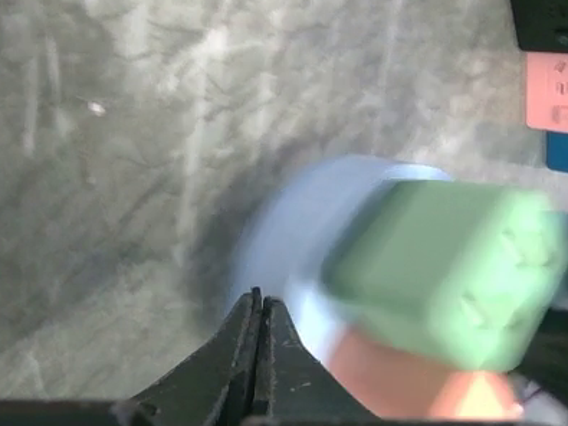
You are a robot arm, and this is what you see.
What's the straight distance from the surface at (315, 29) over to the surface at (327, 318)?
115mm
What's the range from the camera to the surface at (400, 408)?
138mm
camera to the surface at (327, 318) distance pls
153mm
